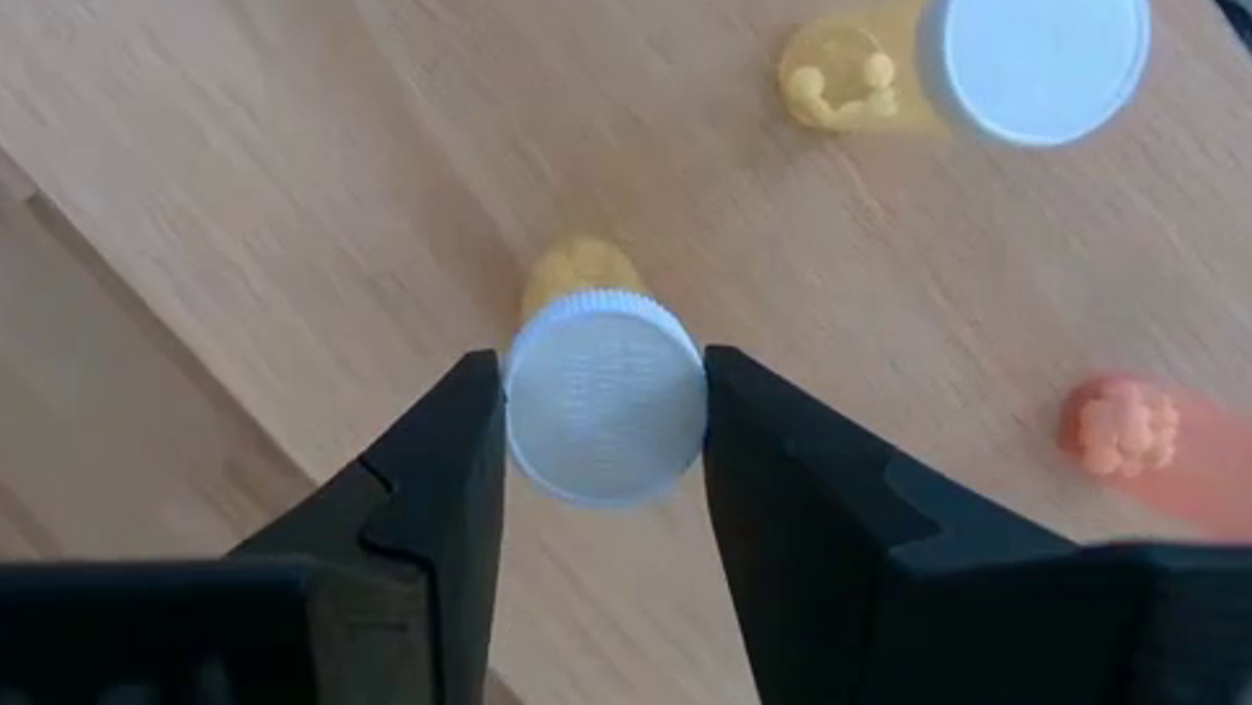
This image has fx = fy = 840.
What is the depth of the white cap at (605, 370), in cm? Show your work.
Actual span ≈ 2.6 cm
Opposite edges: (605, 290), (605, 507)
Span in pixels = 507 − 290 = 217 px
Depth = focal length × actual span / span in pixels = 840 × 2.6 / 217 = 10.1 cm
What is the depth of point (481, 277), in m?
0.162
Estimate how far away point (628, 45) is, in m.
0.158
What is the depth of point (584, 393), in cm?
9.9
